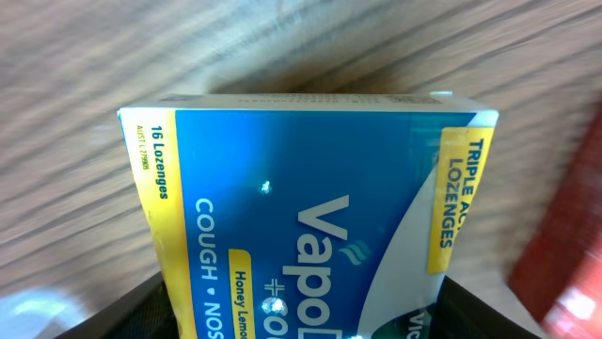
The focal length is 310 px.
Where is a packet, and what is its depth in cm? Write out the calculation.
Location: (308, 188)
Edges: (147, 218), (466, 215)
Apparent size = √((466 - 147)² + (218 - 215)²) = 319 px
Actual size ≈ 7.2 cm
Distance from the camera = focal length · actual size / apparent size = 310 · 7.2 / 319 = 7.0 cm
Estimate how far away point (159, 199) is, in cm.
7.0
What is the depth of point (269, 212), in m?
0.07
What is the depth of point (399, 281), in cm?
7.0
